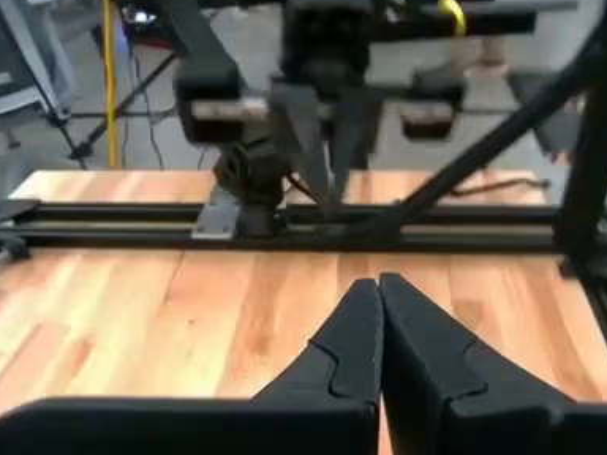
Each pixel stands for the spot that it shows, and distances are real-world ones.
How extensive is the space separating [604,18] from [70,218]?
663 millimetres

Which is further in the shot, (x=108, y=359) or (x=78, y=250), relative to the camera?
(x=78, y=250)

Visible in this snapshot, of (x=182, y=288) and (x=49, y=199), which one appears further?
(x=49, y=199)

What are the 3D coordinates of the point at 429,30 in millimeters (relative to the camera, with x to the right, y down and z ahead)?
(218, -341, 868)

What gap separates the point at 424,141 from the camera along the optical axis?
0.36 meters

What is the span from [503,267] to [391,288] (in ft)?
1.72

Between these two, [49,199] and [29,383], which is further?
[49,199]

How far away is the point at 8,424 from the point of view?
3.6 centimetres

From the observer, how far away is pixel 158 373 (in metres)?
0.50

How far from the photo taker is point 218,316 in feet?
1.81

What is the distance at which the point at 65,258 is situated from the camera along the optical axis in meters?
0.66

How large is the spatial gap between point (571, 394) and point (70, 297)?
529 mm

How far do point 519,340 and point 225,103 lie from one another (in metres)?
0.36

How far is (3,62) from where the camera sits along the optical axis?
1.86 m

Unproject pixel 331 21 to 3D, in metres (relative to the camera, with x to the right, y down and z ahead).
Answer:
(0.017, -0.123, 0.302)

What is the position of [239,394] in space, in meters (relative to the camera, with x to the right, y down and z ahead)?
(-0.058, 0.152, 0.475)

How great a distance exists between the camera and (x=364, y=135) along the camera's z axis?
1.051 ft

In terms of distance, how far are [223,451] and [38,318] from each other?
617 mm

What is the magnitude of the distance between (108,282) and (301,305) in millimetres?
235

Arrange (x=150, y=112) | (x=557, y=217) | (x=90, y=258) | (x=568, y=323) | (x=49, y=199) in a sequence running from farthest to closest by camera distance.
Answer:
(x=150, y=112) > (x=49, y=199) > (x=90, y=258) > (x=557, y=217) > (x=568, y=323)

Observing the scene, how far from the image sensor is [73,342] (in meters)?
0.54

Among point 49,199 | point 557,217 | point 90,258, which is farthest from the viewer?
point 49,199

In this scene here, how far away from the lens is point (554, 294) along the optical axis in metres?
0.54
